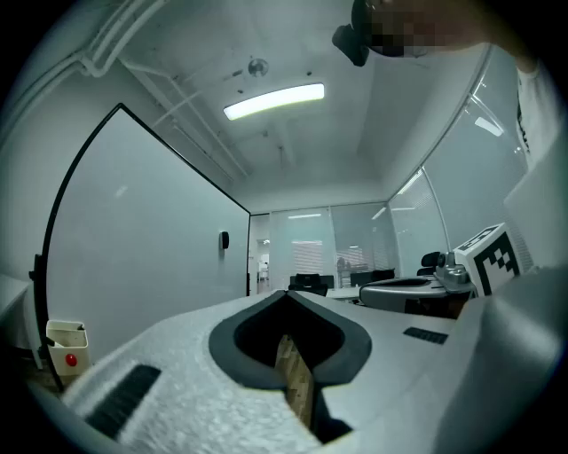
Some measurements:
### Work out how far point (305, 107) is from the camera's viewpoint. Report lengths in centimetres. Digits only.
176.1

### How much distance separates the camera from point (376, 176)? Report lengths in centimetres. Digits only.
253.2

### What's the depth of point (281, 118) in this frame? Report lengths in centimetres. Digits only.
186.8

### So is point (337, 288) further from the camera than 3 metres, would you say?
nope

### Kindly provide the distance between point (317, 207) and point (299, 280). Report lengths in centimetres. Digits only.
156.5

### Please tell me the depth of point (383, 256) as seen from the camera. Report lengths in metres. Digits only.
2.122

